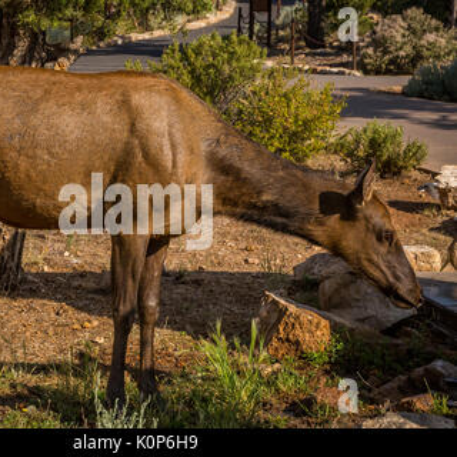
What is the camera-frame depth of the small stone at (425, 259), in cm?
793.8
